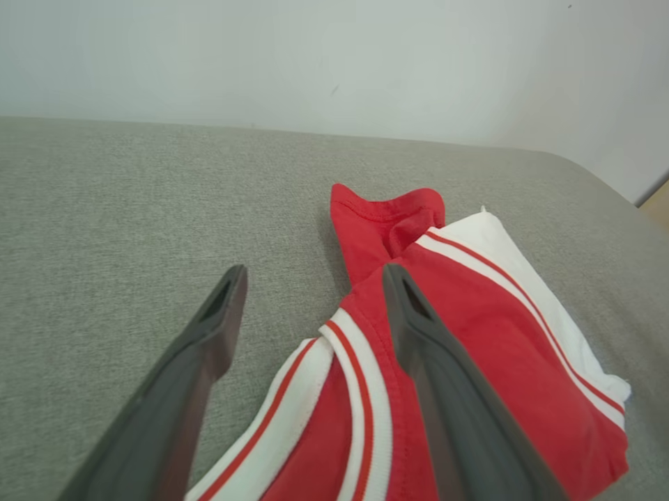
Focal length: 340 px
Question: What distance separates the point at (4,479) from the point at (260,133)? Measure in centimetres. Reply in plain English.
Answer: The 3D distance between the point at (4,479) and the point at (260,133) comes to 30.8cm.

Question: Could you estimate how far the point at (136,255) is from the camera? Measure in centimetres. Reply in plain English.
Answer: From where the picture was taken, the point at (136,255) is about 18.0cm away.

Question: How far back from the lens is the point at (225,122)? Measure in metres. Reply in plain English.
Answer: The camera is separated from the point at (225,122) by 0.455m.

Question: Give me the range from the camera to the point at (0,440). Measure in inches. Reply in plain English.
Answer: The camera is separated from the point at (0,440) by 4.4in.

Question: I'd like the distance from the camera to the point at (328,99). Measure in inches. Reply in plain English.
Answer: From where the picture was taken, the point at (328,99) is about 19.5in away.

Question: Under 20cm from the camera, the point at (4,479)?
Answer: yep

